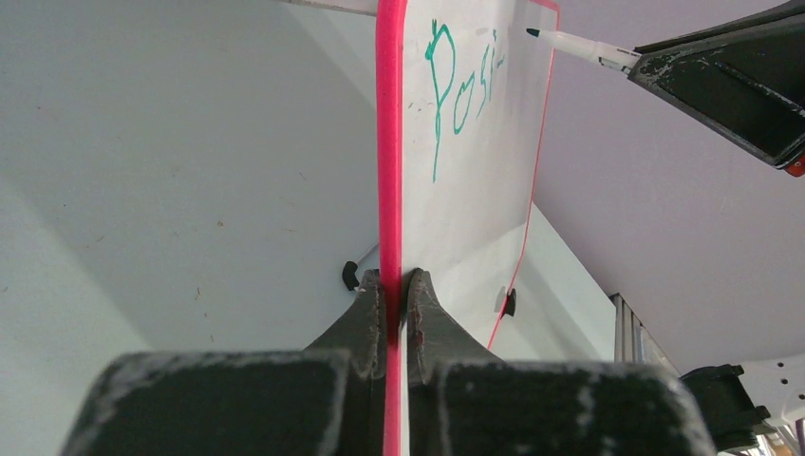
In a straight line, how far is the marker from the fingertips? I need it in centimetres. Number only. 16.6
